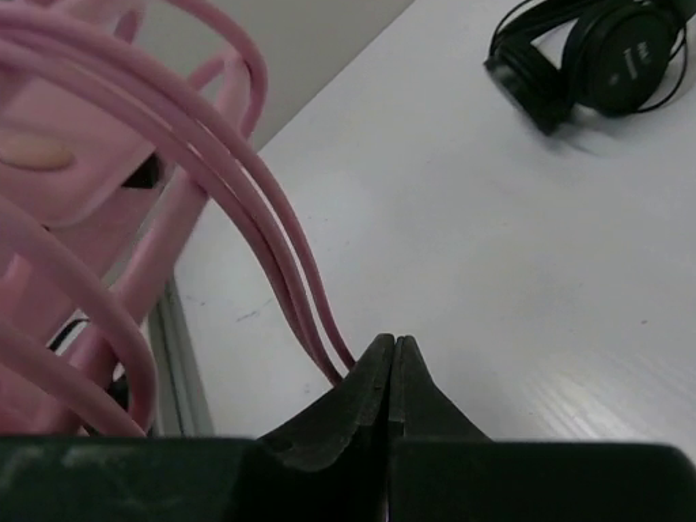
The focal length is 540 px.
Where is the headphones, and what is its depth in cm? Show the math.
Position in the image: (631, 12)
Opposite edges: (494, 81), (685, 25)
Apparent size = sqrt((685 - 494)^2 + (81 - 25)^2) = 199 px
True size: about 12.1 cm
Distance from the camera = focal length * true size / apparent size = 540 * 12.1 / 199 = 32.8 cm
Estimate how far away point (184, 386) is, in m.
0.467
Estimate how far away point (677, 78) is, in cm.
34.8
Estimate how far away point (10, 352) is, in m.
0.083
